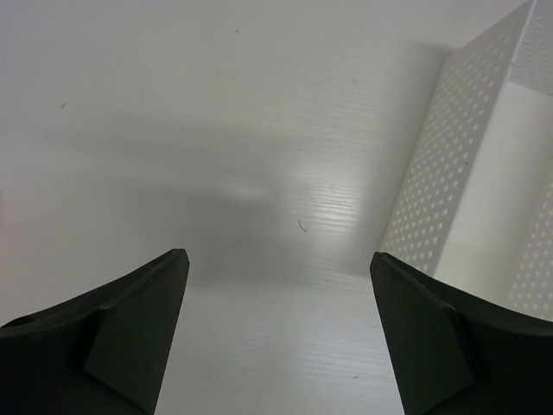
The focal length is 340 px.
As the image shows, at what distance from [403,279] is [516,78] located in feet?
0.88

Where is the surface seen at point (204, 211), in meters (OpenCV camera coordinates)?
(-0.066, 0.000, 0.285)

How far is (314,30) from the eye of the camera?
27.8cm

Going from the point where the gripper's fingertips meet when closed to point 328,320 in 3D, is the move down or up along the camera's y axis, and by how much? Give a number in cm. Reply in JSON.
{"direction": "down", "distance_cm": 7.3}

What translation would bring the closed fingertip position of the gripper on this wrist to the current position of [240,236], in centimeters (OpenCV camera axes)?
(-3.3, -0.1, 13.9)

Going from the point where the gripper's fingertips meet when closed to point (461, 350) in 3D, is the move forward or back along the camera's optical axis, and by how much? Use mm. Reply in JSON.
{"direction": "back", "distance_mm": 73}

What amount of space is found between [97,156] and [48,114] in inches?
2.01

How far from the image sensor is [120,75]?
27.4 cm

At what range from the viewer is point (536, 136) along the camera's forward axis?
29.2 cm

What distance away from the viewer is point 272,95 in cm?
28.1

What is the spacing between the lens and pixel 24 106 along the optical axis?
0.27m

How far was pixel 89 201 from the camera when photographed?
0.920 ft

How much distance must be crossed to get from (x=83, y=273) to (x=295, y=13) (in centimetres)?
27.9

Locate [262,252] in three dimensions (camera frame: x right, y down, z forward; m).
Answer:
(-0.017, 0.035, 0.290)

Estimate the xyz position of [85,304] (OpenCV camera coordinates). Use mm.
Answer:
(-51, 24, 87)

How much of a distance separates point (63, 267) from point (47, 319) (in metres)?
0.25

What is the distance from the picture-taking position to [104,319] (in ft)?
0.27

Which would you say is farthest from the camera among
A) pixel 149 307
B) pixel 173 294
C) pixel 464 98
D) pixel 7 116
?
pixel 7 116

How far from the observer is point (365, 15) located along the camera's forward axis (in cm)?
27.9

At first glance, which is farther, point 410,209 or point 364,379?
point 364,379

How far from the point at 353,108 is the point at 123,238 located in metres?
0.22

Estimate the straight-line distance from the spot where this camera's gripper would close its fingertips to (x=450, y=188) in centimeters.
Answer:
12.9

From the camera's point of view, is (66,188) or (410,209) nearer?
(410,209)

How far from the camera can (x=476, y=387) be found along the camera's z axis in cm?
7.0

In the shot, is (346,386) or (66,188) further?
(346,386)

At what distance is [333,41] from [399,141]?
0.10 metres

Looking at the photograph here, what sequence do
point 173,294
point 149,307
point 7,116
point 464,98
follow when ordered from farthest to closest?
1. point 7,116
2. point 464,98
3. point 173,294
4. point 149,307
